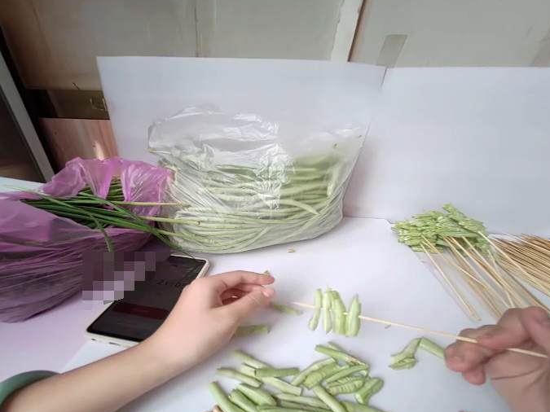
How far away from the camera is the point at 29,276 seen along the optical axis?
8.28 inches

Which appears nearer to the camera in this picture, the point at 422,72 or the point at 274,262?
the point at 274,262

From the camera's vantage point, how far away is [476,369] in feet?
0.57

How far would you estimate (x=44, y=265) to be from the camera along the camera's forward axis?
0.702 feet

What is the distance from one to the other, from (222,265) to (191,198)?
14.0cm

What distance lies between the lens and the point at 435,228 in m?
0.43

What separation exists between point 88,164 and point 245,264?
12.46 inches

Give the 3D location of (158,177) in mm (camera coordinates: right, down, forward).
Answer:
(-162, -52, 334)

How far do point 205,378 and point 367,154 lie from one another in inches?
19.58

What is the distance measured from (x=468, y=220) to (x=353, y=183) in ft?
0.66

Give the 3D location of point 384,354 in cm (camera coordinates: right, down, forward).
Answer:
(10.5, 19.4, 25.1)

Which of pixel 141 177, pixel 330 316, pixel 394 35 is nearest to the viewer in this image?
pixel 330 316

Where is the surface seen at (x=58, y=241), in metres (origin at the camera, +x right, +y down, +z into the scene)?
(-0.199, 0.043, 0.207)

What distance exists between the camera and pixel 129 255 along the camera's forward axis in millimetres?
335

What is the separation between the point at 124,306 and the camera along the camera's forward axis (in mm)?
257

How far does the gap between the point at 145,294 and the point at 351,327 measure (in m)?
0.23

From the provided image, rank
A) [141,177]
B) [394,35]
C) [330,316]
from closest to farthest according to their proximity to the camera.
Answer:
1. [330,316]
2. [141,177]
3. [394,35]

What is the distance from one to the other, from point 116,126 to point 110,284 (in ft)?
1.42

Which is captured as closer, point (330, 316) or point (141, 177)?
point (330, 316)

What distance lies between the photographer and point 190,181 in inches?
14.00

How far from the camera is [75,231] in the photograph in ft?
0.71

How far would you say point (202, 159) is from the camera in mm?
380
